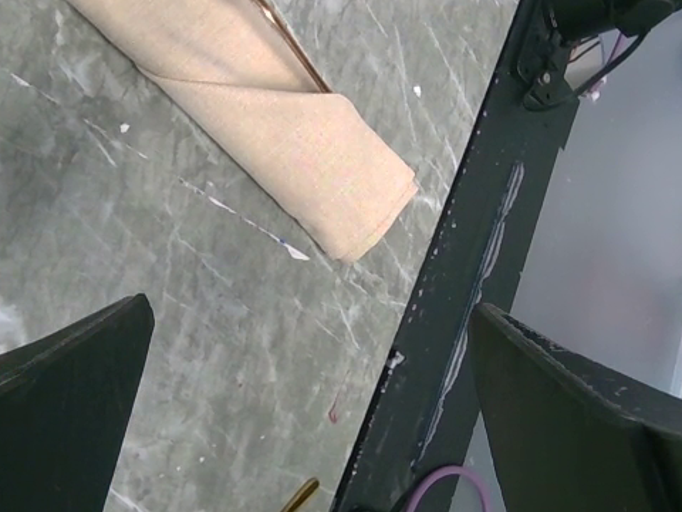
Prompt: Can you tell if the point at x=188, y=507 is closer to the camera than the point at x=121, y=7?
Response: nope

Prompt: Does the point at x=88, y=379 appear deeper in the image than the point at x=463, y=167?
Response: nope

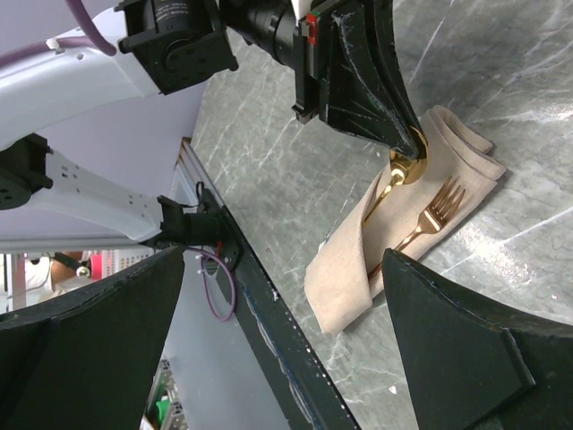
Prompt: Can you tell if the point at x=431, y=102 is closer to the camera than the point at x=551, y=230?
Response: nope

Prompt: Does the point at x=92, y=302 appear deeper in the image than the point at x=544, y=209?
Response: nope

